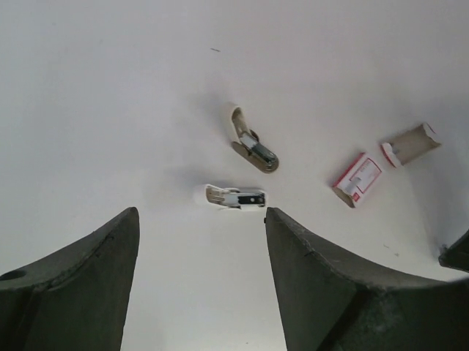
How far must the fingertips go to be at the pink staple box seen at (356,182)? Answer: 31.6 cm
